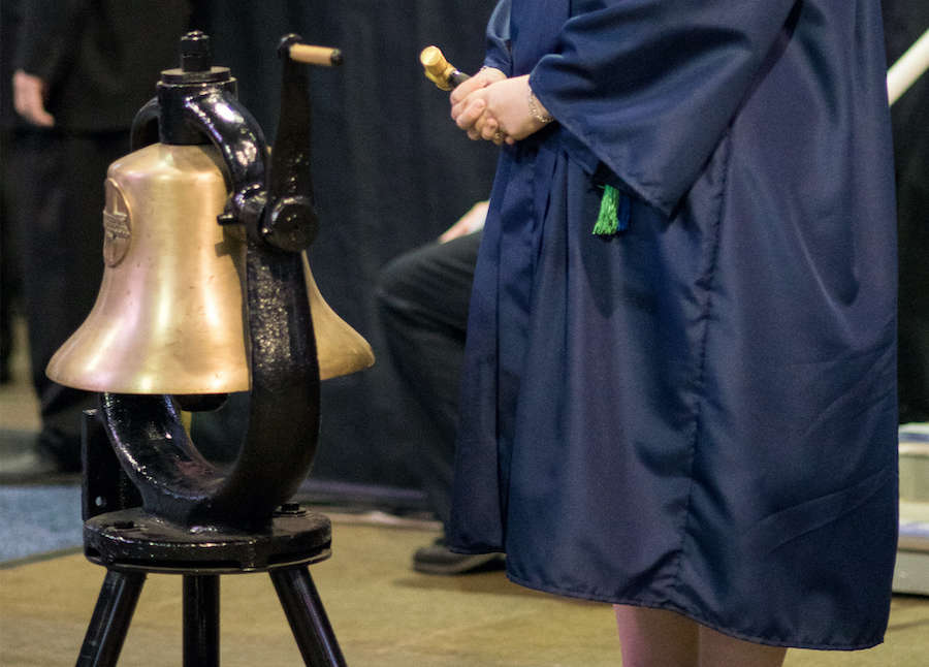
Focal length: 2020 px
How long is the bell lever handle at (294,150), measured along its longest visible side?
=> 0.7 ft end to end.
What depth would a depth sensor at the camera report for the black shoe at (454,561)?
=> Approximately 11.4 ft.
How far is the bell lever handle at (294,150) from me, looking through this camera?
=> Maybe 6.3 ft.
